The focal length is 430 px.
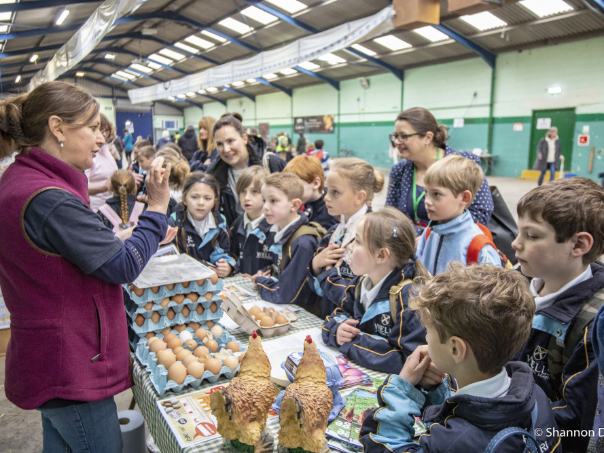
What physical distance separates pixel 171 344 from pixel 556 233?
1.42 metres

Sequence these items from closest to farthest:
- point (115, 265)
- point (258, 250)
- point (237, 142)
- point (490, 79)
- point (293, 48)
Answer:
1. point (115, 265)
2. point (258, 250)
3. point (237, 142)
4. point (293, 48)
5. point (490, 79)

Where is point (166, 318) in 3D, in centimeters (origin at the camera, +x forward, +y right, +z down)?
(182, -58, 39)

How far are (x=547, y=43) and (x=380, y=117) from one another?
6.76 m

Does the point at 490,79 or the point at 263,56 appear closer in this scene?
the point at 263,56

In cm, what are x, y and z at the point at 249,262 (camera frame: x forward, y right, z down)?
(297, -37, 25)

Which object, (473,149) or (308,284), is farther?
(473,149)

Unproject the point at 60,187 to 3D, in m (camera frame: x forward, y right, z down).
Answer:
(1.26, -0.72, -0.11)

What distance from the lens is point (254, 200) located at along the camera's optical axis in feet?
9.95

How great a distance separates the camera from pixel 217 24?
12280 mm

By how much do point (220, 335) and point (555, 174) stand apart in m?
13.0

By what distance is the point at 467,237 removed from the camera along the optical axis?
2.14 m

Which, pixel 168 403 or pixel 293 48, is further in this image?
pixel 293 48

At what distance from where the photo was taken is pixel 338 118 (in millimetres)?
19606

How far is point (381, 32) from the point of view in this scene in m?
5.45

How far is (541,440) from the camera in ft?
3.31

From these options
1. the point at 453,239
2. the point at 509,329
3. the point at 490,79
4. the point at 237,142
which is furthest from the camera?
the point at 490,79

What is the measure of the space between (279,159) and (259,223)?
3.58ft

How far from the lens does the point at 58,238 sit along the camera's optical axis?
4.04ft

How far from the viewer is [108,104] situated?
26358 millimetres

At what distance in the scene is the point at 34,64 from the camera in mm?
13380

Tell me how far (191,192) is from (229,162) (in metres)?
0.55

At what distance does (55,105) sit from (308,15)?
35.6ft
